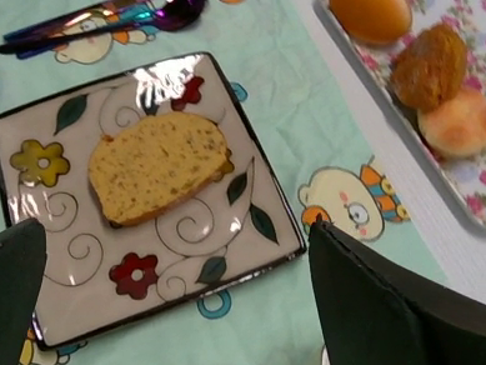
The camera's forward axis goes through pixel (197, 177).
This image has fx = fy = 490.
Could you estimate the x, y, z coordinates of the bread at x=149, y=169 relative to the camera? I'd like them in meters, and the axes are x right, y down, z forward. (-0.038, -0.006, 0.387)
